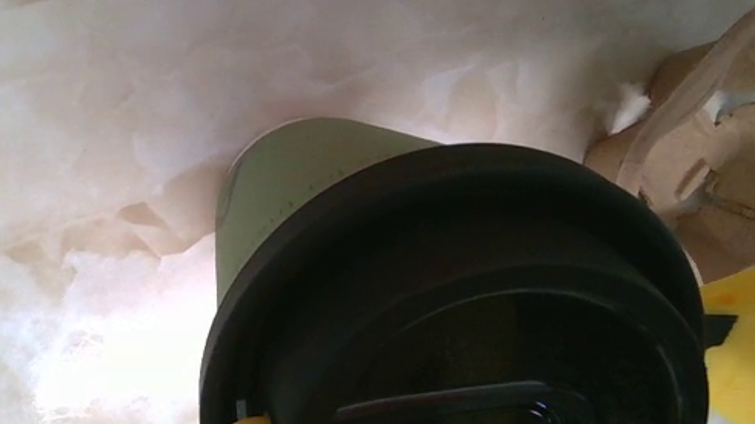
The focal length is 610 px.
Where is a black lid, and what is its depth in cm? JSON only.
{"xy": [477, 304], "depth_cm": 8.5}
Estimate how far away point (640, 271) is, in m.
0.096
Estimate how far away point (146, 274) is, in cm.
20.2
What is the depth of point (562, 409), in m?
0.093
